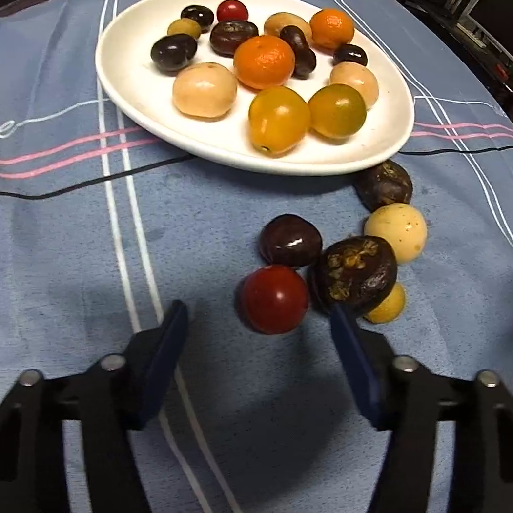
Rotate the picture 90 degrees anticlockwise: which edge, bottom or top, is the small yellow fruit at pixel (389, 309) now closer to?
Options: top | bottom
top
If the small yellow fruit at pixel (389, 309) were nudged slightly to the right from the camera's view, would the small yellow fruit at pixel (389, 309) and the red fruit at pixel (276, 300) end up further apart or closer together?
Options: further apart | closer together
further apart
